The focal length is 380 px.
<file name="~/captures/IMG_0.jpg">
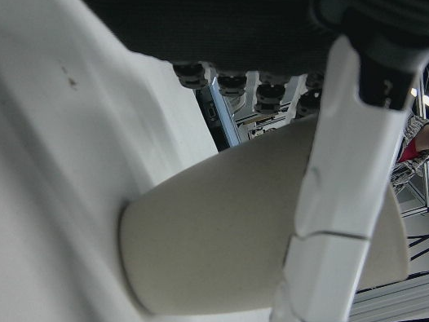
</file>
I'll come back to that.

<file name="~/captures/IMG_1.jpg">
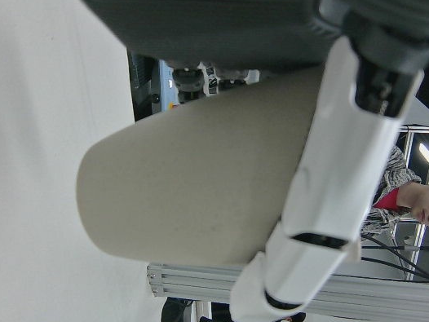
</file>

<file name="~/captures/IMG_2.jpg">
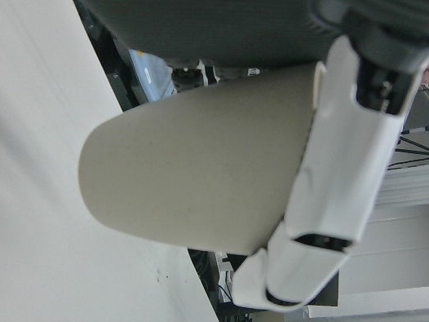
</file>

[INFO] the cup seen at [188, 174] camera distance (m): 0.12
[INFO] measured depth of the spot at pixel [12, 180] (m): 0.31
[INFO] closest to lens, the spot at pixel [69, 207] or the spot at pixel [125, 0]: spot at pixel [125, 0]
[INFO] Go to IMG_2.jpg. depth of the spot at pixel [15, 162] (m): 0.32
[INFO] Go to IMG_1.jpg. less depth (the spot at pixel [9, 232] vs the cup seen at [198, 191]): cup seen at [198, 191]
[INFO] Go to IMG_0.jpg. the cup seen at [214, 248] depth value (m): 0.14
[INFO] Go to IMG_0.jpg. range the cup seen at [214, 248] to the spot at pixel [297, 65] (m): 0.07
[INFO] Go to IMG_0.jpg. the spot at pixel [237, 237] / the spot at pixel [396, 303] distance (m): 0.62
